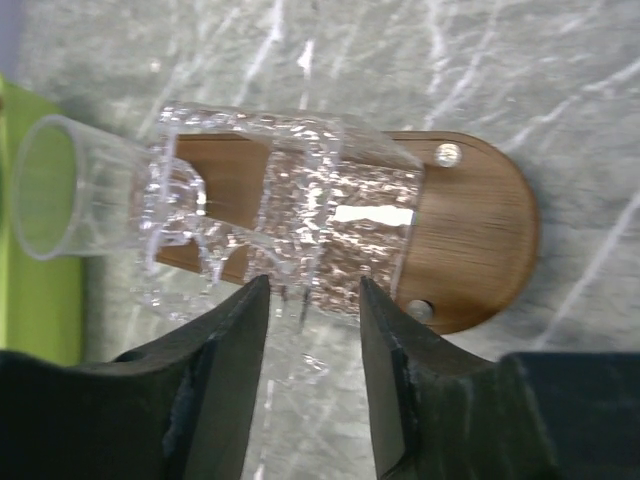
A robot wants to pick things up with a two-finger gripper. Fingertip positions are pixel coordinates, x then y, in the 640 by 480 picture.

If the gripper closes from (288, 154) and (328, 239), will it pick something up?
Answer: No

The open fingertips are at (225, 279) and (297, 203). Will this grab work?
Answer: Yes

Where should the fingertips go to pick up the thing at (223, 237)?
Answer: [[253, 301], [258, 197]]

